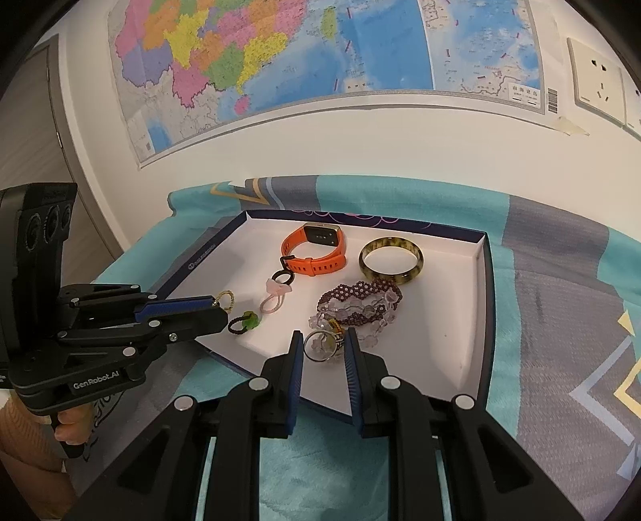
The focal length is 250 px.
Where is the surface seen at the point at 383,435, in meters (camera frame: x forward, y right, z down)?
(0.067, 0.020, 0.052)

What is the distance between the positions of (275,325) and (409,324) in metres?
0.11

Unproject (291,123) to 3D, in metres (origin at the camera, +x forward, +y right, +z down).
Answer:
(0.294, -0.043, -0.215)

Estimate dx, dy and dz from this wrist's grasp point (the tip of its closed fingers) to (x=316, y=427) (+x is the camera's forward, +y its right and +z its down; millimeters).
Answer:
(4, -4, 58)

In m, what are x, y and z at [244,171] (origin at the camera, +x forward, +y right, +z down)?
(0.387, -0.136, -0.185)

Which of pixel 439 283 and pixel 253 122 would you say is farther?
pixel 253 122

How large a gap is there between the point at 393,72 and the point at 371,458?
0.35 meters

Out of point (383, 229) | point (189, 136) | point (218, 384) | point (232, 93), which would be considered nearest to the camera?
point (218, 384)

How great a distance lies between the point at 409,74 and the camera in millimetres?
187

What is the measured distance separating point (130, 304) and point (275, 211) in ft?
0.69

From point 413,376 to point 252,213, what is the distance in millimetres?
276

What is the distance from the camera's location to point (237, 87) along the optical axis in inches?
10.93

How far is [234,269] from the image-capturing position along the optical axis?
0.876 ft

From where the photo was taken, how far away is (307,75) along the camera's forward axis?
0.765ft

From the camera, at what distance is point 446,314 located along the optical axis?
0.571 feet

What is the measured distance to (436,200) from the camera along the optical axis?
25.6cm

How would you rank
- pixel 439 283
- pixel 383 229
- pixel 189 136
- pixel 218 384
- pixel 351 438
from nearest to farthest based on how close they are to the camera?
pixel 351 438, pixel 218 384, pixel 439 283, pixel 383 229, pixel 189 136

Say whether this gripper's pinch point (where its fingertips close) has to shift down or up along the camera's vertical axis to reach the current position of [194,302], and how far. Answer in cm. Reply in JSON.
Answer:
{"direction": "up", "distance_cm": 2.0}

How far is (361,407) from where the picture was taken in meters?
0.07

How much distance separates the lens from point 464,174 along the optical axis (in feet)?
0.77

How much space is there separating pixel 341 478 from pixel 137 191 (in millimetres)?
949

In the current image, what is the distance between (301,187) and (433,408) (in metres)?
0.32

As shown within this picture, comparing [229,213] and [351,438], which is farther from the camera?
[229,213]

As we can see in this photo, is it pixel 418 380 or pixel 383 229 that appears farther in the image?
pixel 383 229

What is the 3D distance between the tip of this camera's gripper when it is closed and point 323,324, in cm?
6.0

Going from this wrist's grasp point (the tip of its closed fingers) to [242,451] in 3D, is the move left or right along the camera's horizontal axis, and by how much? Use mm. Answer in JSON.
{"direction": "left", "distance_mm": 22}

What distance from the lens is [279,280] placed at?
0.24 meters
